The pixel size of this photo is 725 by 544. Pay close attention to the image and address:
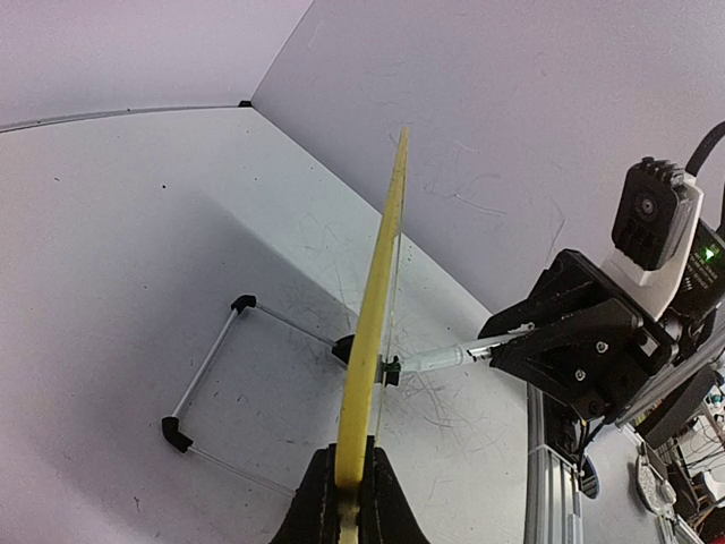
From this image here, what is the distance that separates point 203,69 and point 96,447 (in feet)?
1.940

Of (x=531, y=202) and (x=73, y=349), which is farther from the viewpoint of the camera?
(x=531, y=202)

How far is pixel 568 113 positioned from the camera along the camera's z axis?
1.787ft

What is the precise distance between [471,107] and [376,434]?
1.765ft

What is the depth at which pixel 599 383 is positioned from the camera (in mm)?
184

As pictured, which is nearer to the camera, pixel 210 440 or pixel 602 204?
pixel 210 440

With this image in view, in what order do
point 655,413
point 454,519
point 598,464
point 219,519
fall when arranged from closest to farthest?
point 219,519, point 454,519, point 598,464, point 655,413

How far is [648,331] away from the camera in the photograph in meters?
0.169

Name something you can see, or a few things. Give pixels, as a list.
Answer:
- wire stand [205, 363]

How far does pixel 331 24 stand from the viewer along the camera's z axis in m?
0.637

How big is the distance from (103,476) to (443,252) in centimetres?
63.5

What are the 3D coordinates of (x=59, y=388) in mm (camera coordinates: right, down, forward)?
(-187, 78, 188)

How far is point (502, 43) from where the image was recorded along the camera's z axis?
54.7 cm

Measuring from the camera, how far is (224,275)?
0.356 metres

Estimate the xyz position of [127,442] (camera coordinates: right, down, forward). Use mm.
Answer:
(-141, 111, 196)

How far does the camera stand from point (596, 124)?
1.740 feet

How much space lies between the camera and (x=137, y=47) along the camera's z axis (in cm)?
41.4

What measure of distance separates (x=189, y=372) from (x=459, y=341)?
0.384 meters
